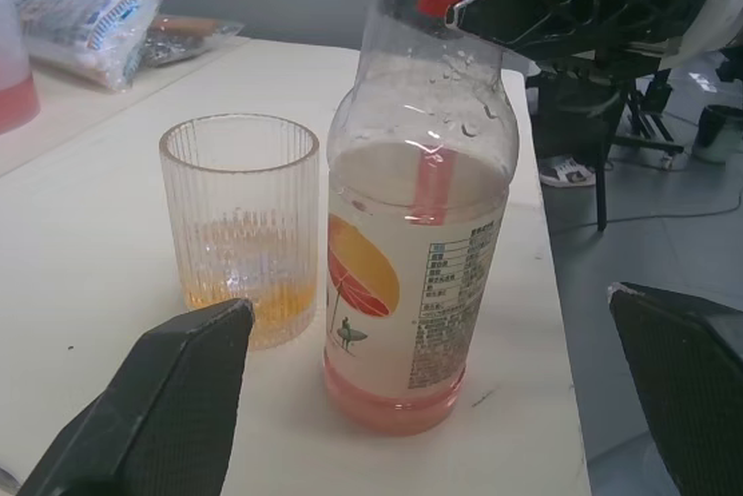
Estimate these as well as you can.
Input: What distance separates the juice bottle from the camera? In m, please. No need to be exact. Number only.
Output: 0.18
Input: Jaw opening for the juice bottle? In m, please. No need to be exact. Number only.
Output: 0.06
